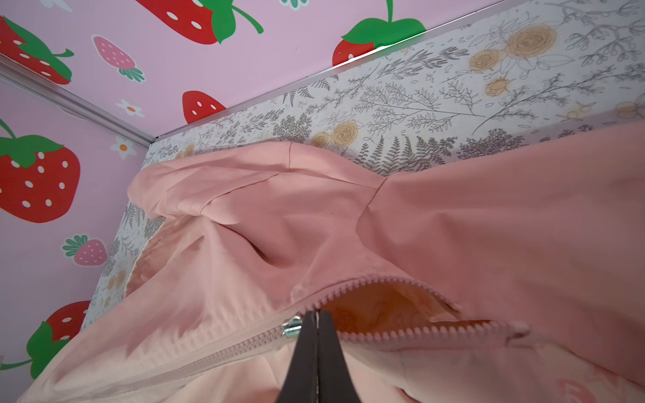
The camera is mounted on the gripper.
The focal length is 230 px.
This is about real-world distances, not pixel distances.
how far between pixel column 328, row 31 and pixel column 564, row 75
Round it. 12 inches
How far away does pixel column 116, row 36 sit from the point where this was shot? Round it. 16 inches
How far is it from pixel column 492, row 48 over to pixel column 153, row 215? Round it. 21 inches
Pixel column 153, row 215 nearer to the lens than pixel column 492, row 48? no
Quick one: depth of pixel column 448, row 150? Round it. 10 inches
What depth does the camera see pixel column 328, row 31 at? Round it. 14 inches
Between pixel column 430, row 132 and pixel column 116, row 36, how far is it? Round it. 22 inches
